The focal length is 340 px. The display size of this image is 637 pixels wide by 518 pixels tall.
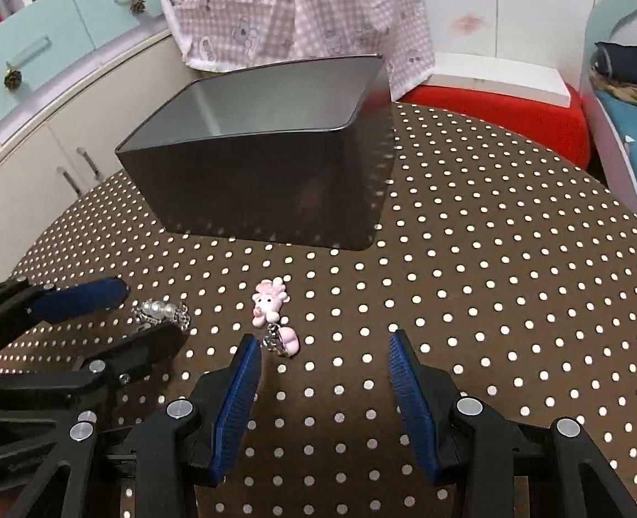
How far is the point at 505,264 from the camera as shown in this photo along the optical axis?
0.146 metres

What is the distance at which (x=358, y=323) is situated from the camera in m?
0.145

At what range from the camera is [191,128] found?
181 millimetres

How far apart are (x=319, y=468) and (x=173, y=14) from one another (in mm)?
1091

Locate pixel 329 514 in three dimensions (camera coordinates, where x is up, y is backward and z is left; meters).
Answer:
(-0.090, -0.097, -0.004)

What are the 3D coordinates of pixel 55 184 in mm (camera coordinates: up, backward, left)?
(180, -628, 629)

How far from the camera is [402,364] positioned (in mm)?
99

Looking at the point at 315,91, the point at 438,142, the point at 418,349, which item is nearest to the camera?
the point at 418,349

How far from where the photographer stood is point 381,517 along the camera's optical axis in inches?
3.63

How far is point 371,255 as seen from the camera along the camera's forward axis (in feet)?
0.550

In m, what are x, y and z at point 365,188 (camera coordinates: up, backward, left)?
(0.031, -0.147, -0.020)

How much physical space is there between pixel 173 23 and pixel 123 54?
17.3 centimetres

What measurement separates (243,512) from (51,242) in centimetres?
30.2

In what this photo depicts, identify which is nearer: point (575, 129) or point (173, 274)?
point (173, 274)

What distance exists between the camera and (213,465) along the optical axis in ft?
0.203

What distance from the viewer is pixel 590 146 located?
881mm

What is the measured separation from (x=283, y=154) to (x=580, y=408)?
160 millimetres

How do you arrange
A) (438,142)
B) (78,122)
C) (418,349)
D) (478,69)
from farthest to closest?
(478,69) > (78,122) > (438,142) > (418,349)

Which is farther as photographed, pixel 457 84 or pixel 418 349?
pixel 457 84

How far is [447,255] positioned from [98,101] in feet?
2.958

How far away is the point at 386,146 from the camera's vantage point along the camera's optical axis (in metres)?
0.182

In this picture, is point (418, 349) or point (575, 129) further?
point (575, 129)

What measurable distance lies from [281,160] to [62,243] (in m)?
0.249
